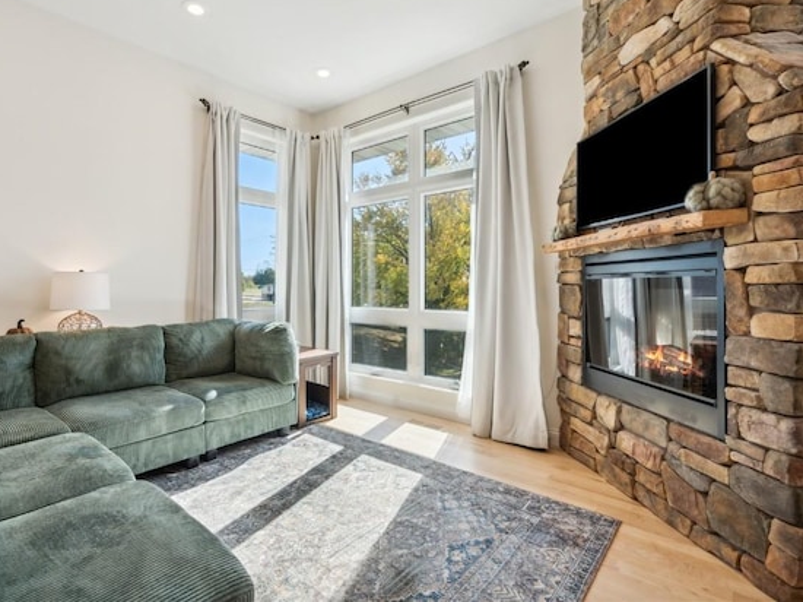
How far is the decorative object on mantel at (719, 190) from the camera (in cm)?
167.1
